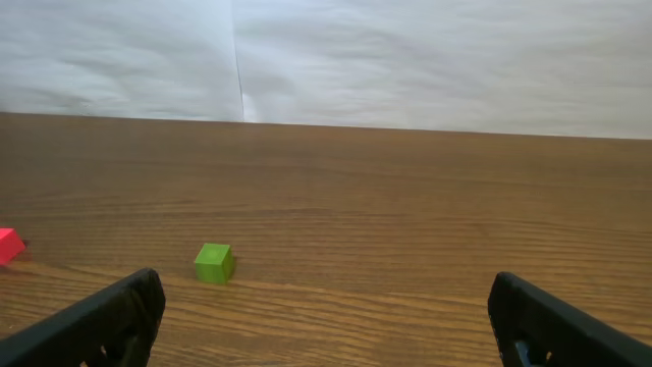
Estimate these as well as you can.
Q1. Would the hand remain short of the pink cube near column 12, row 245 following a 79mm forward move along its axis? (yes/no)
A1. yes

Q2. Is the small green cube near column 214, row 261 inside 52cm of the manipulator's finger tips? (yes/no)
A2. yes

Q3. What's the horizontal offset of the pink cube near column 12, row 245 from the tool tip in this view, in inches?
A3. 13.2in left

